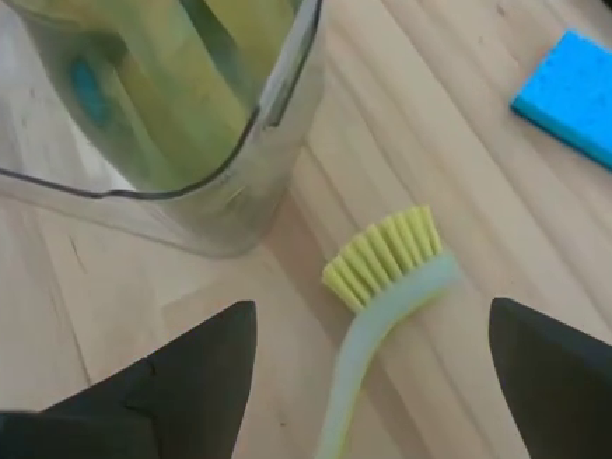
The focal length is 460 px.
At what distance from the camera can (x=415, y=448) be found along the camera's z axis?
0.701 feet

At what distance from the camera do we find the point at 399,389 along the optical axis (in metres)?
0.224

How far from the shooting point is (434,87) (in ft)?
0.925

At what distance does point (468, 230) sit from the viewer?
249mm

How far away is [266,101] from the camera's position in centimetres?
17.6

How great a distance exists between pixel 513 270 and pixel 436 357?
64 millimetres

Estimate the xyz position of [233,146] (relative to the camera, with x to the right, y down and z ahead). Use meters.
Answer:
(-0.026, -0.029, 0.164)

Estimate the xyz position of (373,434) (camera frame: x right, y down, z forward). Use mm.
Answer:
(33, 101, 218)

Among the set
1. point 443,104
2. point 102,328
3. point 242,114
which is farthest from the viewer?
point 443,104

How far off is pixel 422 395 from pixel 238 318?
0.161 m

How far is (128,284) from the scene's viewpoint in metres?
0.256

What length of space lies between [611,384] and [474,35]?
282 mm

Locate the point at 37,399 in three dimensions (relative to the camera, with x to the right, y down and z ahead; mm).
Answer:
(-138, 88, 239)

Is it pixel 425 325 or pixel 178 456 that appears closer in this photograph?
pixel 178 456

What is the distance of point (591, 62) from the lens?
0.854 ft

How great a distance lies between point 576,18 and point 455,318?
0.219m

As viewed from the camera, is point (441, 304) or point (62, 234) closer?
point (441, 304)

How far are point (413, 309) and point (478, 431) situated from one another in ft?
0.217

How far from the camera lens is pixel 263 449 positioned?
0.220 m

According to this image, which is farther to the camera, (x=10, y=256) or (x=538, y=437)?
(x=10, y=256)

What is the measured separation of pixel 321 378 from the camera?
0.229 m

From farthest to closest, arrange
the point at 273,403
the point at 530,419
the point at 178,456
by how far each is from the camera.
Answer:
the point at 273,403
the point at 530,419
the point at 178,456

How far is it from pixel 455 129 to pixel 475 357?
13.4 centimetres
